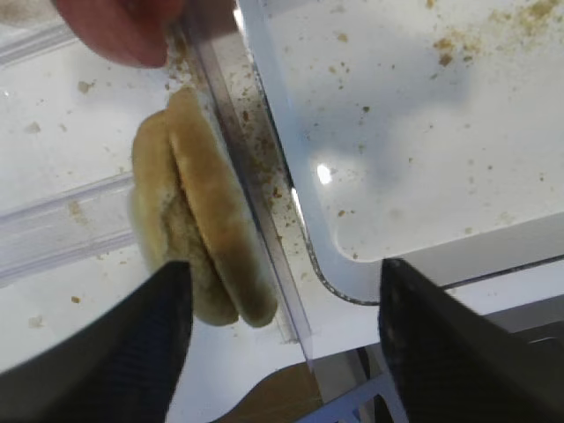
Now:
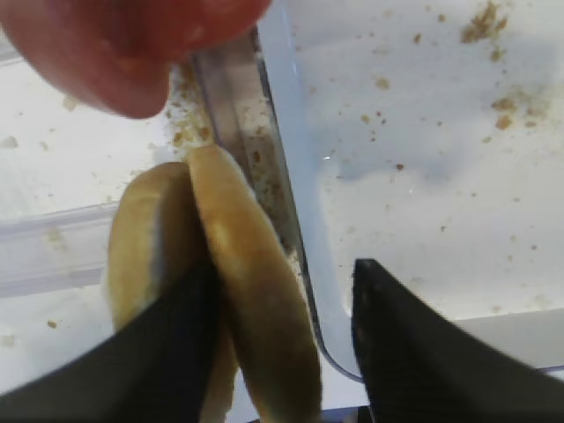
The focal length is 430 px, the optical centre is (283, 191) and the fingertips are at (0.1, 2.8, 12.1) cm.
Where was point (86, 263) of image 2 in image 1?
[105, 233]
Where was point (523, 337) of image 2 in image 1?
[494, 250]
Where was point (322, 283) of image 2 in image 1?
[315, 227]
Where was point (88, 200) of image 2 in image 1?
[103, 173]
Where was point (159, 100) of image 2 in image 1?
[161, 56]
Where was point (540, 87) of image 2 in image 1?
[470, 26]
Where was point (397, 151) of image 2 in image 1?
[363, 95]
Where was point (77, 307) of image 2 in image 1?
[98, 280]
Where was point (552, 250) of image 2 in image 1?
[508, 169]
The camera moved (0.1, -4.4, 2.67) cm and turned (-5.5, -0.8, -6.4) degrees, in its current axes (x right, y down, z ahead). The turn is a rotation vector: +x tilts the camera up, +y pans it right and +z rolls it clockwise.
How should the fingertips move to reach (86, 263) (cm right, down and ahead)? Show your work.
In image 1: (105, 233)
Lens distortion: small
With the camera's turn undone = (105, 233) rotated by (5.5, 0.8, 6.4) degrees = (111, 172)
Parallax in y = 172 − 263 = -91 px
Pixels from centre = 172 − 191 = -19 px
Depth = (focal length × move down − pixels from centre × move ahead) / parallax = (430 × (-4.4) − (-19) × 2.67) / (-91) = (-1892 − (-50.73)) / (-91) = -1841.27 / (-91) = 20.2 cm
Right of the camera ≈ -9.1 cm
Down from the camera ≈ 3.3 cm
Offset = (right, down, depth) − fingertips = (-9.1, 3.3, 20.2) − (0.1, 2.8, 12.1) = (-9.2, 0.5, 8.1) cm
Between the fingers? no
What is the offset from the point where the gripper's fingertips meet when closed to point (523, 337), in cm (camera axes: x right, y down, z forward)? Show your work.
In image 1: (494, 250)
Lens distortion: small
With the camera's turn undone = (494, 250) rotated by (5.5, 0.8, 6.4) degrees = (494, 232)
Parallax in y = 232 − 337 = -105 px
Pixels from centre = 232 − 191 = 41 px
Depth = (focal length × move down − pixels from centre × move ahead) / parallax = (430 × (-4.4) − 41 × 2.67) / (-105) = (-1892 − 109.47) / (-105) = -2001.47 / (-105) = 19.1 cm
Right of the camera = (x − centre x) × depth / focal length = (523 − 283) × 19.1 / 430 = 10.7 cm
Down from the camera = (y − centre y) × depth / focal length = (337 − 191) × 19.1 / 430 = 6.5 cm
Offset = (right, down, depth) − fingertips = (10.7, 6.5, 19.1) − (0.1, 2.8, 12.1) = (10.6, 3.7, 7.0) cm
Between the fingers? no
